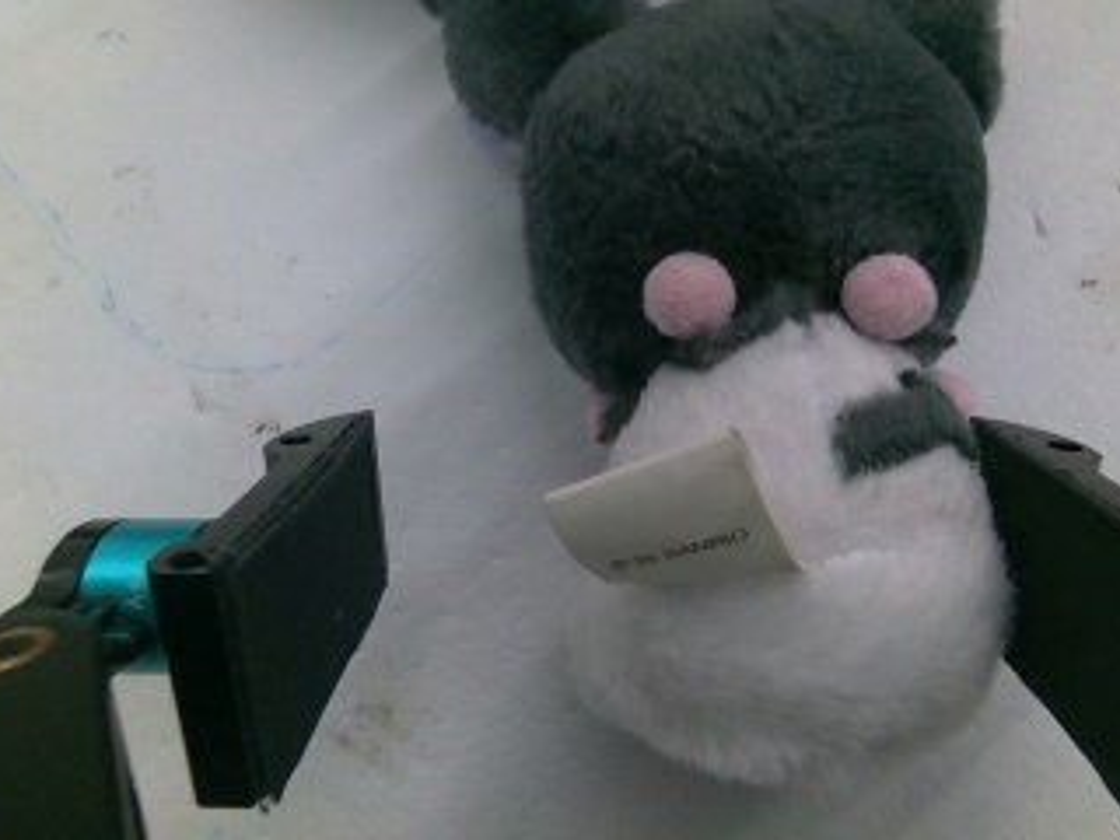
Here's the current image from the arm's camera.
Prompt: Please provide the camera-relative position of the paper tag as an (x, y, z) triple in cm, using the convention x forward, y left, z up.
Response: (6.5, -0.7, -0.9)

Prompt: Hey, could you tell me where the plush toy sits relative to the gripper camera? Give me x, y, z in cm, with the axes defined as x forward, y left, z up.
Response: (7.8, -1.7, 0.2)

